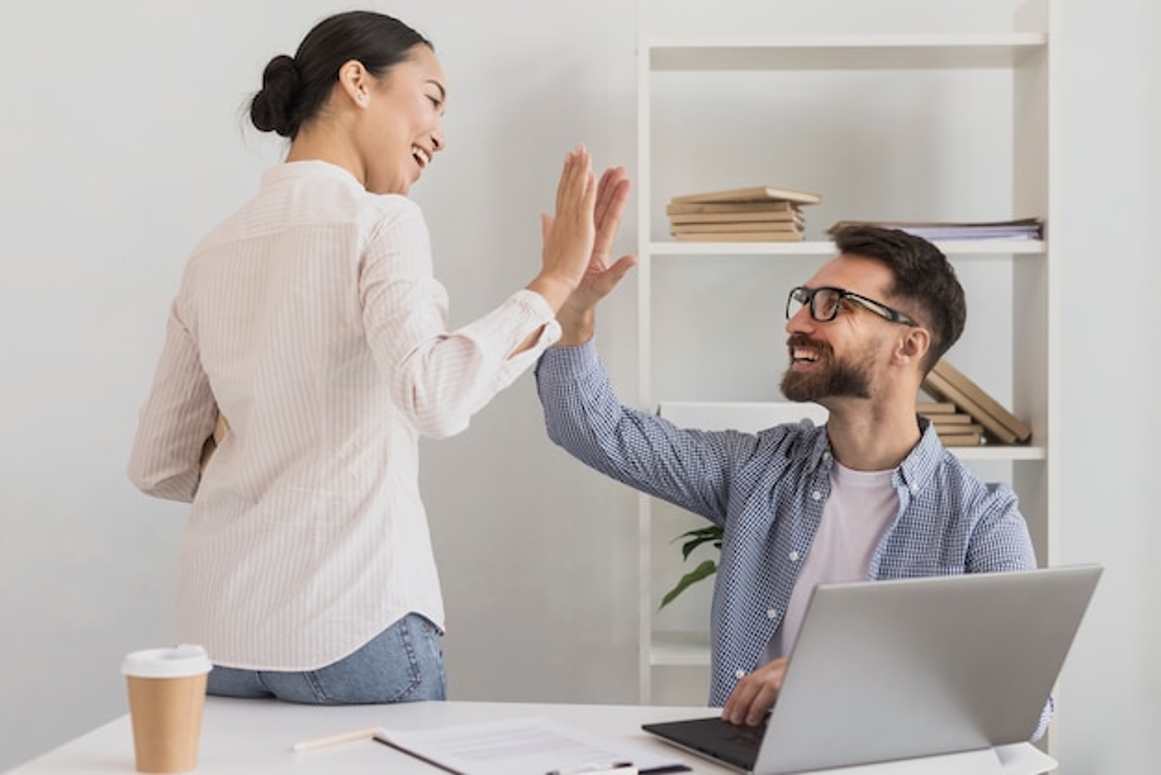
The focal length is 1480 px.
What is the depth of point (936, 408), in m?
2.77
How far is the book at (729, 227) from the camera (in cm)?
275.8
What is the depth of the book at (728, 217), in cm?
275.8
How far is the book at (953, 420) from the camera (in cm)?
276.2
